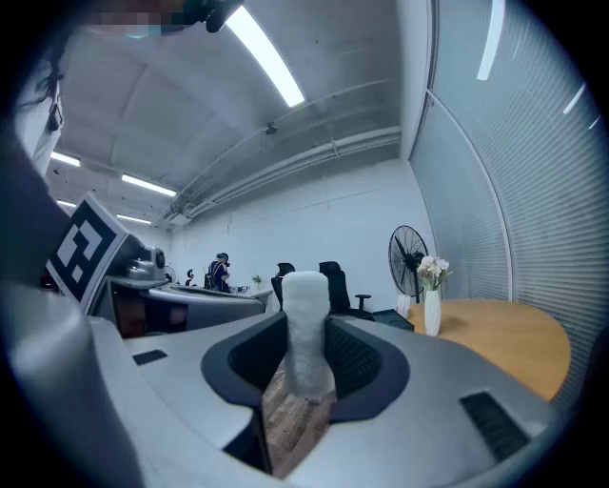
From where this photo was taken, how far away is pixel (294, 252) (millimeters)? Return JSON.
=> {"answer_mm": 2666}
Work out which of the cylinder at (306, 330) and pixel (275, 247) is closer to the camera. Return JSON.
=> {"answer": "cylinder at (306, 330)"}
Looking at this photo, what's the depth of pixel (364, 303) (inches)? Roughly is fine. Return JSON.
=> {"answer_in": 81}
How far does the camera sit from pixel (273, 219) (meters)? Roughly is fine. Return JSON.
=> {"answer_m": 2.96}
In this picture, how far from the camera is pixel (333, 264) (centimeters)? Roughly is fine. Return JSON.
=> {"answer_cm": 220}
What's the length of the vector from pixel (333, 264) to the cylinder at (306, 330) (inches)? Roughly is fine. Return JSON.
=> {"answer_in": 85}
